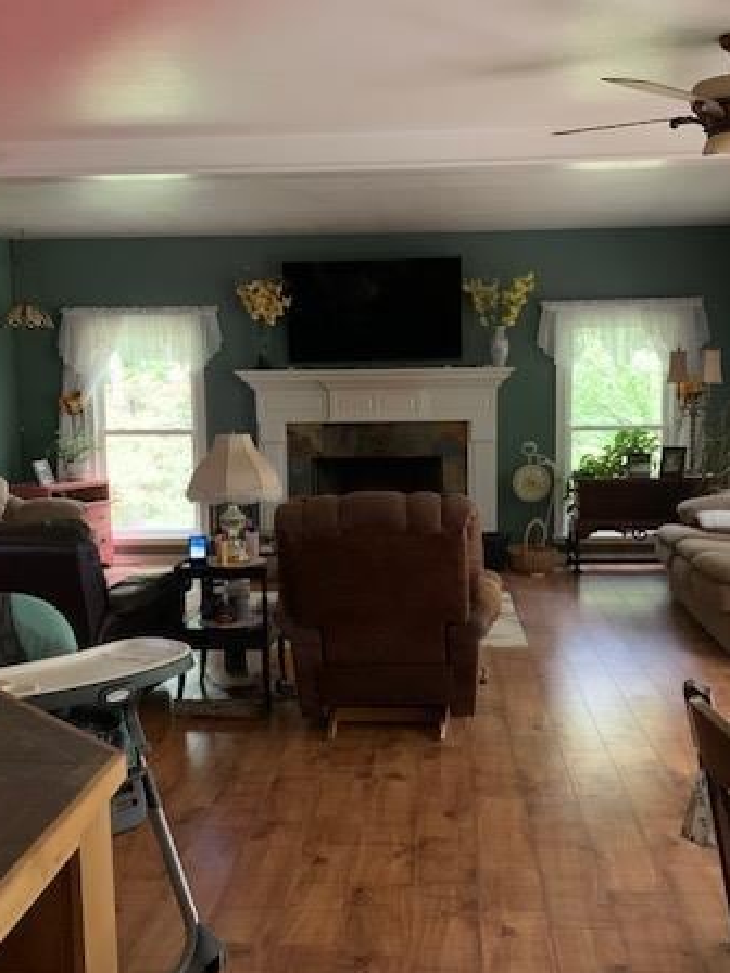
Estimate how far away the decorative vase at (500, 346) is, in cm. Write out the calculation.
Opposite edges: (500, 325), (500, 367)
Real size ≈ 32.3 cm
Apparent size = 367 - 325 = 42 px
Focal length ≈ 1060 px
Depth = focal length × real size / apparent size = 1060 × 32.3 / 42 = 815.2 cm
